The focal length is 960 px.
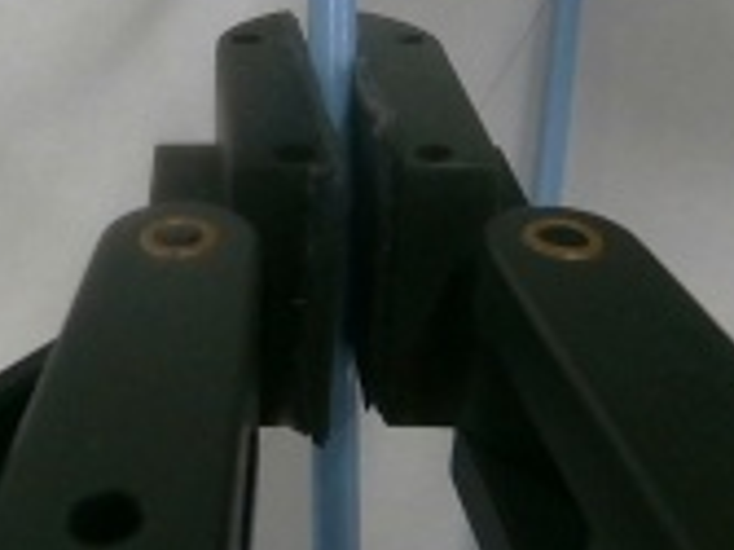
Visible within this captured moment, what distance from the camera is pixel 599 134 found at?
17.2cm

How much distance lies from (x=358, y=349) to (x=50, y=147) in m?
0.061

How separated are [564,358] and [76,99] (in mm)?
93

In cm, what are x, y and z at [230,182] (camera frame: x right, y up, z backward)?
(-1.2, 0.8, -8.6)

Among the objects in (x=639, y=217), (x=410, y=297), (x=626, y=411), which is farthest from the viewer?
(x=639, y=217)

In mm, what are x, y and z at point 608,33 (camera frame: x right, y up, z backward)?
(44, 45, -178)

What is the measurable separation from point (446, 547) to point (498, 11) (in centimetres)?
9.0

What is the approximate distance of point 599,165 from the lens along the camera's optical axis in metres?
0.170

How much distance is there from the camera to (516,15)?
170 millimetres

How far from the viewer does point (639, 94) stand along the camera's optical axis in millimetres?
178

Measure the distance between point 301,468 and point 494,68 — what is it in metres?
0.076

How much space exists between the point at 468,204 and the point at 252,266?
0.021 m

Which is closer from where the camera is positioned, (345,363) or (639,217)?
(345,363)

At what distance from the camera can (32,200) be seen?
0.127 meters

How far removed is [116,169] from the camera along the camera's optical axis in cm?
13.3

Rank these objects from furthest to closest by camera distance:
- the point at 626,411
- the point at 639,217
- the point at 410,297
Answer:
the point at 639,217 > the point at 410,297 > the point at 626,411

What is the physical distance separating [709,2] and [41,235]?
0.450 feet

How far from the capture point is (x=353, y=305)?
0.311 feet

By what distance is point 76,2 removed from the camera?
136 mm

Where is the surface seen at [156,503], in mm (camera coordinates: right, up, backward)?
(-11, -12, -50)

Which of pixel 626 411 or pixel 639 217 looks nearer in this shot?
pixel 626 411

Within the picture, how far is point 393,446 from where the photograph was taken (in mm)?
142

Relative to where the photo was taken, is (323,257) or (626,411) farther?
(323,257)
